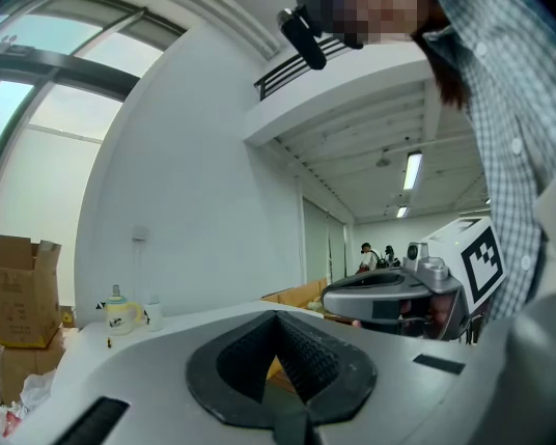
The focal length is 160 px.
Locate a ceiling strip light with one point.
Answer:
(413, 168)

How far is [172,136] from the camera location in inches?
39.92

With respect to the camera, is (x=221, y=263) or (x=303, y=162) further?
(x=303, y=162)

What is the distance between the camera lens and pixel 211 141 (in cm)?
130.7

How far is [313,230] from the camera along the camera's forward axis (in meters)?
3.355

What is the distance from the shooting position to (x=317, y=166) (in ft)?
8.828

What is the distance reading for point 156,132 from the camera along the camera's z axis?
90.4cm

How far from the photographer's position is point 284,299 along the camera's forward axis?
165.6 centimetres

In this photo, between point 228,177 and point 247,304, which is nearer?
point 247,304

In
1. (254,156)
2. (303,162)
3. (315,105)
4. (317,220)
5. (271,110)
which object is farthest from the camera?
(317,220)

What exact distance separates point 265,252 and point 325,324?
5.280 ft

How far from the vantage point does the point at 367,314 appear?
12.5 centimetres

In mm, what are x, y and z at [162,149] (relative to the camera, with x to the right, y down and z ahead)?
(-831, -550, 939)

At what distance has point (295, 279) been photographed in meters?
2.059

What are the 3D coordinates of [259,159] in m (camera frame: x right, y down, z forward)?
(-0.217, -0.780, 1.864)

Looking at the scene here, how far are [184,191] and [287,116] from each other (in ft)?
3.996

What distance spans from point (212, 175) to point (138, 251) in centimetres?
83.0

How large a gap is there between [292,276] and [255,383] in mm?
2052
